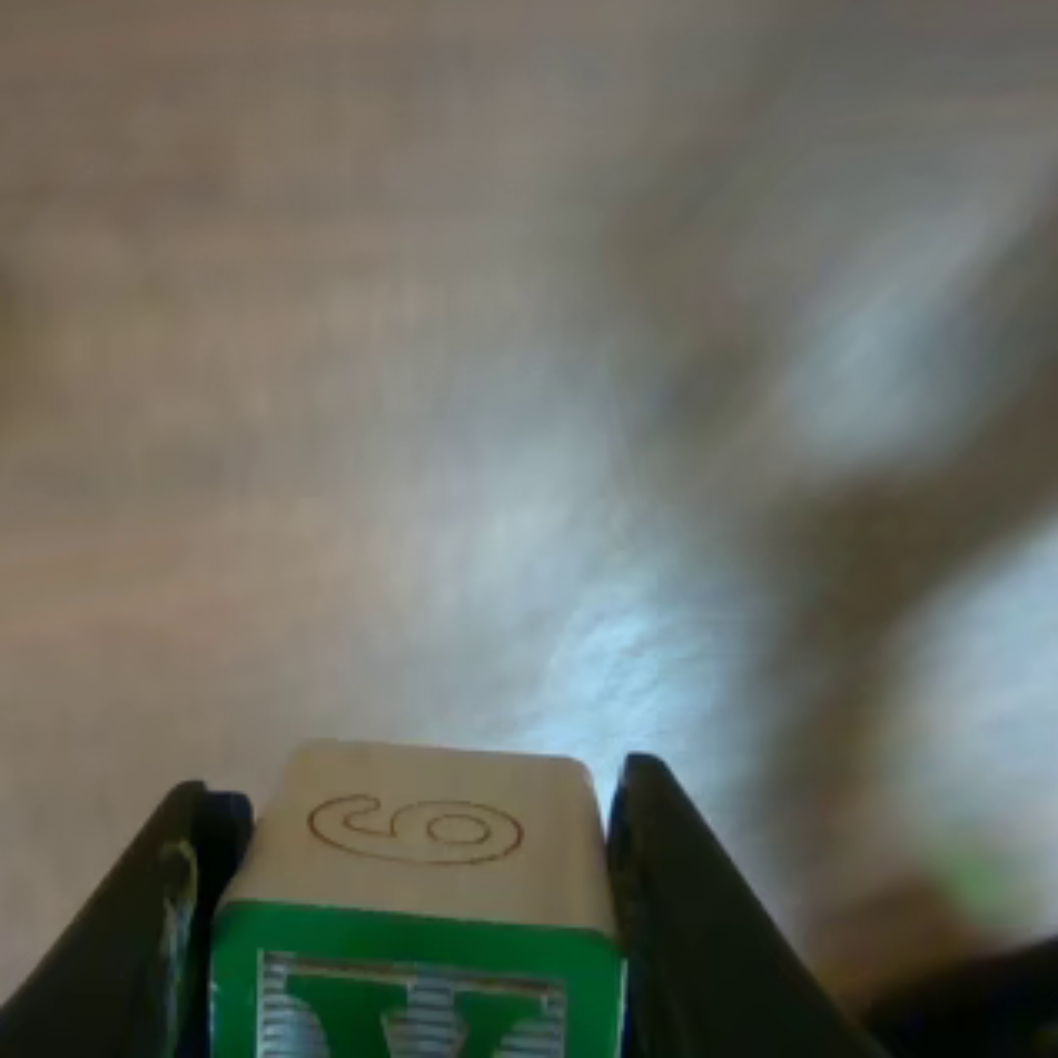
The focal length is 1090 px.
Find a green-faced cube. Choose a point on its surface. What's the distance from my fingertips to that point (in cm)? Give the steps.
Where the fingertips would meet: at (381, 843), depth: about 9.5 cm
Green-faced cube: at (415, 939), depth: about 7.4 cm
Ahead = object depth - fingertip depth = 7.4 - 9.5 = -2.1 cm
Right of the fingertips: about 0.3 cm
Down from the fingertips: about -0.1 cm
Distance = sqrt(ahead^2 + right^2 + down^2) = sqrt((-2.1)^2 + 0.3^2 + (-0.1)^2) = 2.1 cm
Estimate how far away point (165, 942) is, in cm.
7.1
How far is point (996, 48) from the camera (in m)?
0.250
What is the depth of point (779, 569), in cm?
29.1
